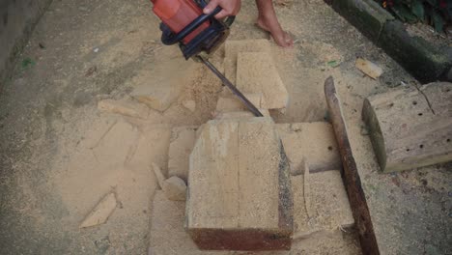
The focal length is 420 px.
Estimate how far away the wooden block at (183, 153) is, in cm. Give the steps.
Edges: (185, 126), (174, 175)
Physical size ~ 31.9 cm
Apparent size = sqrt((185 - 174)**2 + (175 - 126)**2) = 50 px
Distance = focal length * physical size / apparent size = 420 * 31.9 / 50 = 268.0 cm
